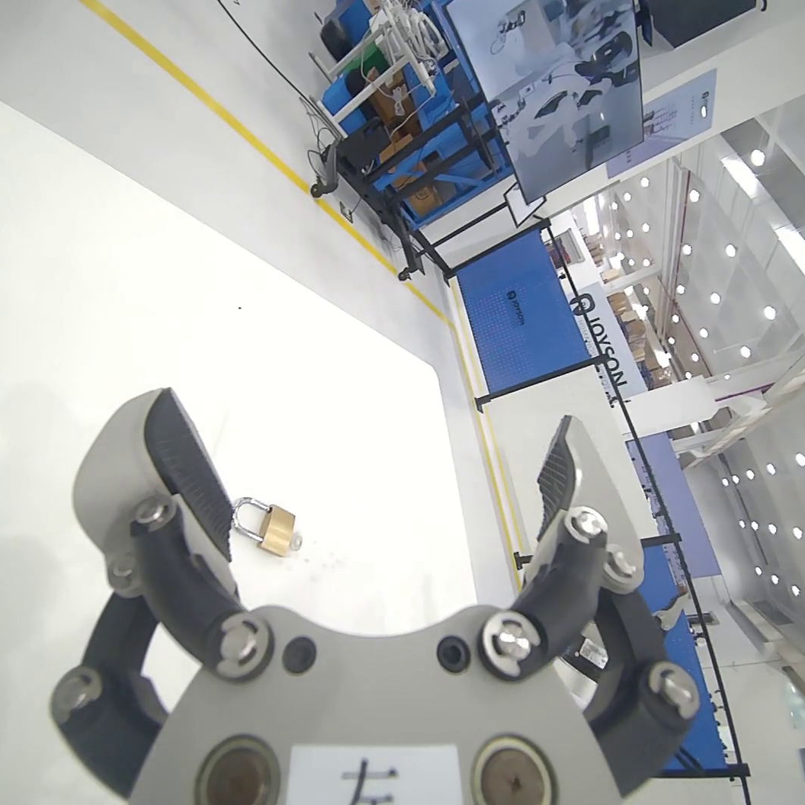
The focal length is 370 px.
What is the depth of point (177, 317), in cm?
36.1
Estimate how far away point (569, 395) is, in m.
2.948
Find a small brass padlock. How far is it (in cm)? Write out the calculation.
Position in the image: (280, 537)
Opposite edges: (258, 543), (277, 506)
Size in the image = √((277 - 258)² + (543 - 506)²) = 42 px
Real size ≈ 4.0 cm
Distance from the camera = focal length × real size / size in the image = 370 × 4.0 / 42 = 35.2 cm
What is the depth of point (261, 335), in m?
0.451
